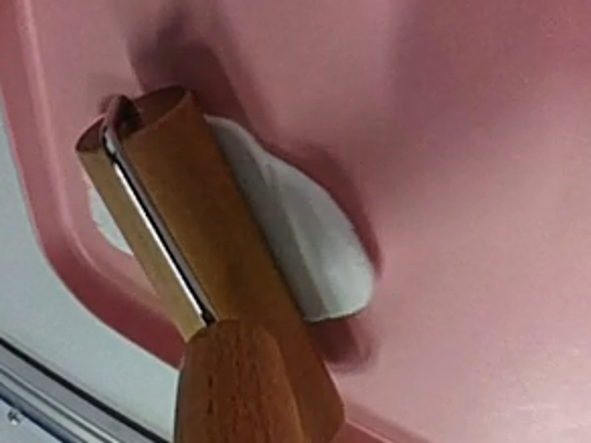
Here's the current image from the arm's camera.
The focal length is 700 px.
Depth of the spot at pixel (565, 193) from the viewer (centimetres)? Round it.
13 cm
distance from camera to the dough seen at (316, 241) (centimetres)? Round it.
17 cm
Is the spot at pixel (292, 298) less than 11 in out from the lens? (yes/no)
Yes
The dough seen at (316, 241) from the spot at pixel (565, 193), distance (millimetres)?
64 mm
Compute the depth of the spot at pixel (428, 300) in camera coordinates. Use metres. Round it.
0.17 m
